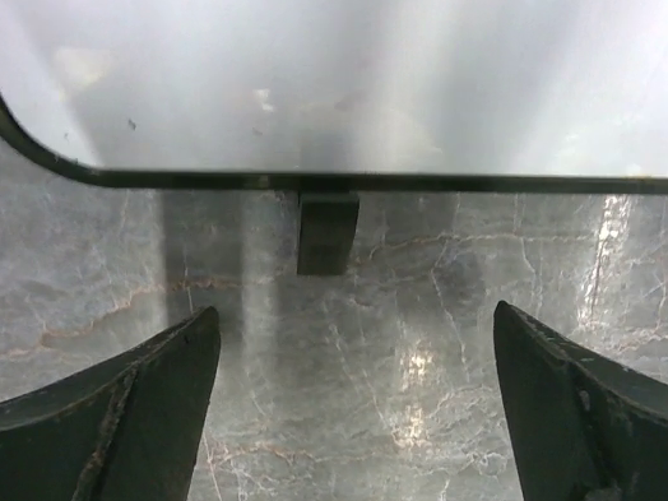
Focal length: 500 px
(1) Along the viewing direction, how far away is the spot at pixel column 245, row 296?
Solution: about 6.0 inches
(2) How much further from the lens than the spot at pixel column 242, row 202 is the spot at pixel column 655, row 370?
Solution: about 1.0 inches
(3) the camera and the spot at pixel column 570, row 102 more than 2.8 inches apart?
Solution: yes
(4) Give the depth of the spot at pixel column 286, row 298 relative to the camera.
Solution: about 6.1 inches
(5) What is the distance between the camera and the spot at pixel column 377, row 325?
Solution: about 6.3 inches
